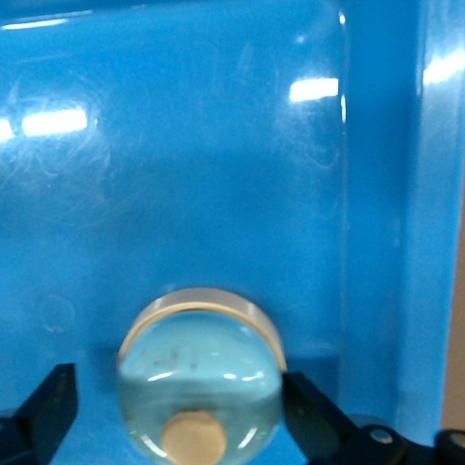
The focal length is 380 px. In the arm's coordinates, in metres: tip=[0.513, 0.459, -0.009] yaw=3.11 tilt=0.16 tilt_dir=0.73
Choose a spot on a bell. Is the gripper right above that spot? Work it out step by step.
Bell: pixel (201, 384)
Spot straight below the gripper: (182, 370)
Offset right in the image ≈ 0.014 m
Offset up in the image ≈ 0.023 m (measured parallel to the ground, though from here the point appears below the landing spot)
Image right, in the arm's axes = (cos(yaw), sin(yaw)) = (cos(3.11), sin(3.11)) = (-1.000, 0.032)
Image up, in the arm's axes = (-sin(yaw), cos(yaw)) = (-0.032, -1.000)
Move = offset right * image right + offset up * image up = 0.014 * (-1.000, 0.032) + 0.023 * (-0.032, -1.000) = (-0.015, -0.023) m
New position = tip + move = (0.513, 0.459) + (-0.015, -0.023) = (0.498, 0.436) m
Distance to move = sqrt((-0.015)^2 + (-0.023)^2) = 0.027 m
Lined up (within 0.02 m)? 0.027 >= 0.02, so no
